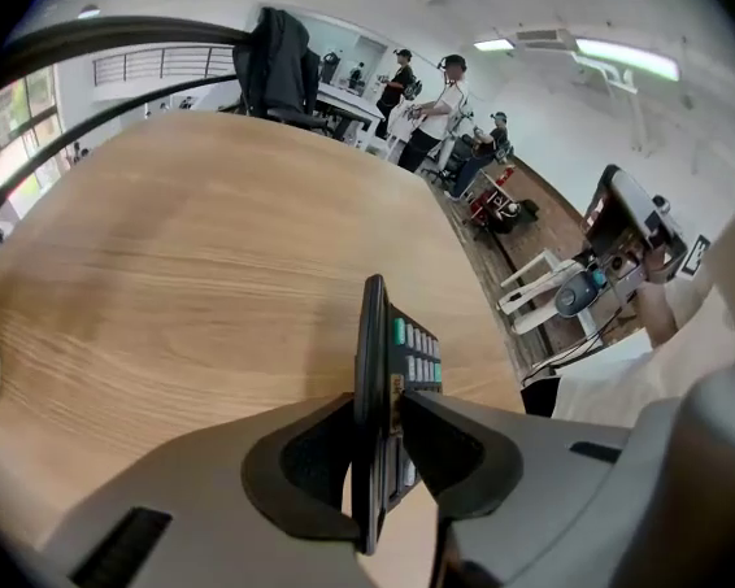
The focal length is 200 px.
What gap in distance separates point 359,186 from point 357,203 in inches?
2.67

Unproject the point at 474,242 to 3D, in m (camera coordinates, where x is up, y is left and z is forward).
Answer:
(0.777, -1.569, 2.626)

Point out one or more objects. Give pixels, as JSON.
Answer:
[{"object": "calculator", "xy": [375, 360]}]

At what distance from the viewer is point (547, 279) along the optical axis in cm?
161.6

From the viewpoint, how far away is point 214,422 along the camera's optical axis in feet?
0.337

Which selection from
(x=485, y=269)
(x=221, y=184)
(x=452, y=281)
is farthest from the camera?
(x=485, y=269)

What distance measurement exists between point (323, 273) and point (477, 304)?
0.867ft

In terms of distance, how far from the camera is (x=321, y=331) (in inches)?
6.95

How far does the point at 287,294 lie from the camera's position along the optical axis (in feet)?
0.596

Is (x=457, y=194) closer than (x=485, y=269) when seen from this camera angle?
No

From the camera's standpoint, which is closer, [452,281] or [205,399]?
[205,399]

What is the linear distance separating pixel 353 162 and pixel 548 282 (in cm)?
226.5

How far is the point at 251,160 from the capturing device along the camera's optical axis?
27.1cm

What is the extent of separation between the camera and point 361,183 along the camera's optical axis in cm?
37.3

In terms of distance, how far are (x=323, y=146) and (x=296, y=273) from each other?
40.4 cm

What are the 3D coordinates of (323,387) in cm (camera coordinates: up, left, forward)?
(-7.7, 3.6, 15.1)

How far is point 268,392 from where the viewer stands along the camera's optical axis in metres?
0.131

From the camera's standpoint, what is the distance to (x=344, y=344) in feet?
0.589
